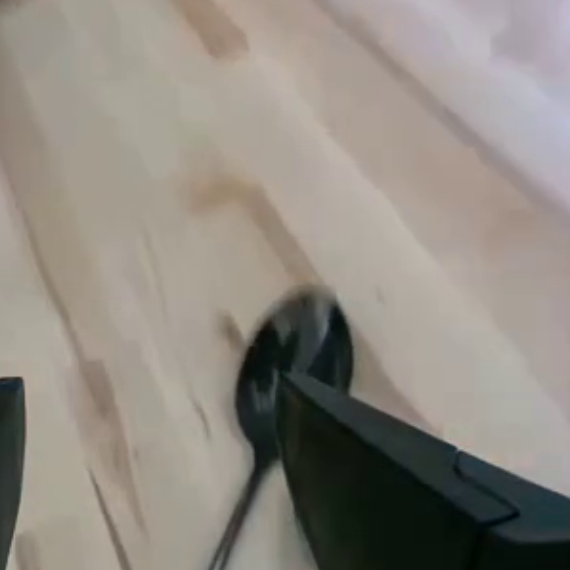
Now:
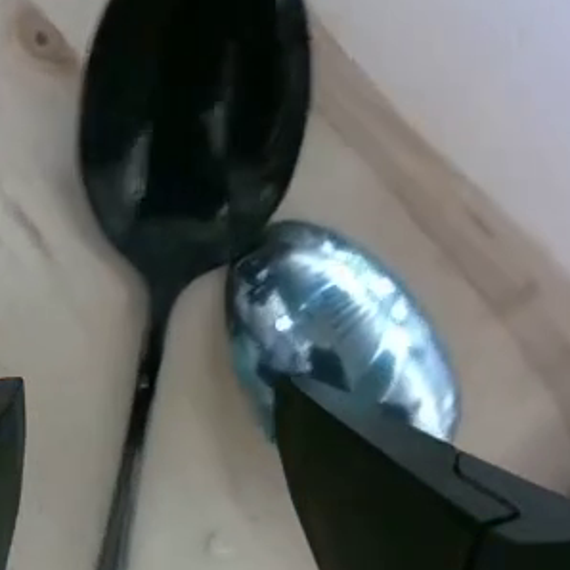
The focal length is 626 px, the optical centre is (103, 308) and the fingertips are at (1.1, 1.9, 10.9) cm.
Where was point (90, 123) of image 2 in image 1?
[243, 373]
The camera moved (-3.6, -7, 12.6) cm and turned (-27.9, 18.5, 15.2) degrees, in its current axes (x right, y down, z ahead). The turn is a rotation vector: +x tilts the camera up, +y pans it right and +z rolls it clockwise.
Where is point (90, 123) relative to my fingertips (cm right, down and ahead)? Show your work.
In image 1: (243, 373)
Lens distortion: small
With the camera's turn undone = (243, 373) rotated by (27.9, -18.5, -15.2) degrees = (9, 44)
Shift in x = 9 - 90 = -81 px
Pixels from centre = 9 - 103 = -94 px
Depth = (focal length × move right - pixels from centre × move ahead) / shift = (626 × (-3.6) - (-94) × 12.6) / (-81) = (-2253.6 - (-1184.4)) / (-81) = -1069.2 / (-81) = 13.2 cm
Right of the camera = (x - centre x) × depth / focal length = (90 - 103) × 13.2 / 626 = -0.3 cm
Down from the camera = (y - centre y) × depth / focal length = (123 - 308) × 13.2 / 626 = -3.9 cm
Offset = (right, down, depth) - fingertips = (-0.3, -3.9, 13.2) - (1.1, 1.9, 10.9) = (-1.4, -5.8, 2.3) cm
Between the fingers? no
